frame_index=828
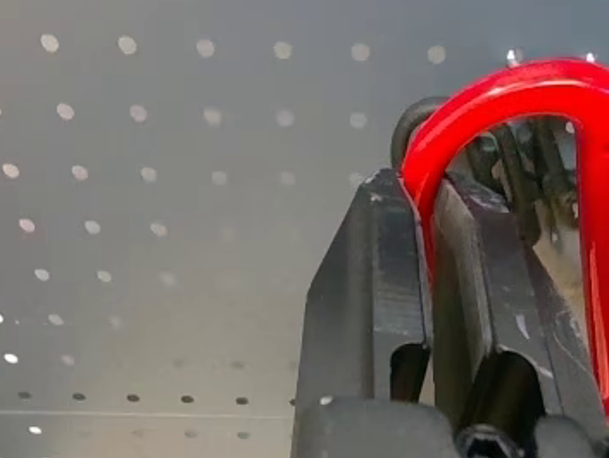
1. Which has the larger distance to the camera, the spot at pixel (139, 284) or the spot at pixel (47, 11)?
The spot at pixel (139, 284).
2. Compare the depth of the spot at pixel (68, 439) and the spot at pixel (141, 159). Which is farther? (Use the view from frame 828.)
The spot at pixel (68, 439).
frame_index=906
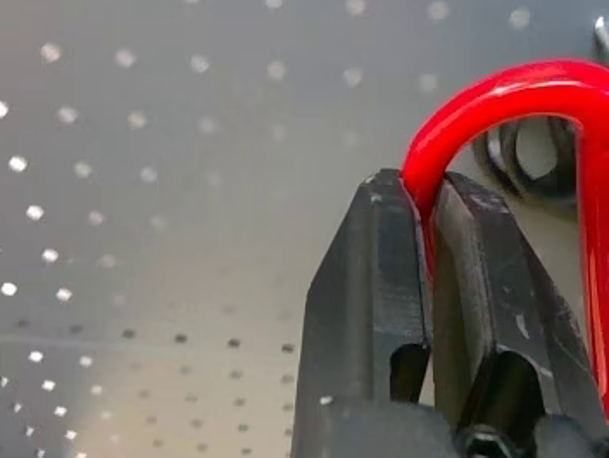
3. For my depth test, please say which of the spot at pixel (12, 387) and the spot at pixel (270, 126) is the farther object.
The spot at pixel (12, 387).
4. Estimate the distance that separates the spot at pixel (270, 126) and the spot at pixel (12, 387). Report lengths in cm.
~22.9 centimetres.
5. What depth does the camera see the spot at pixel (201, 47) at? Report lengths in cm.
~21.5 centimetres.
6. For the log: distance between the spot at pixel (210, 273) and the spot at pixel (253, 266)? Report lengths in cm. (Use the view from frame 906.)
~1.9 centimetres.
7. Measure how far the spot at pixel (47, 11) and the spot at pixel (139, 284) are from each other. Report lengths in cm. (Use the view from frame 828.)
~11.2 centimetres.
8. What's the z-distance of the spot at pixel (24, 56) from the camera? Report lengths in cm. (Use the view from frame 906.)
~22.7 centimetres.
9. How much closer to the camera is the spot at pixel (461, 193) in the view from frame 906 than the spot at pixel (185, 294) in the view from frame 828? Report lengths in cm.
17.1 centimetres.
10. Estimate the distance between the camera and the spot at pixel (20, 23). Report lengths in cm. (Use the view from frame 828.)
~21.4 centimetres.
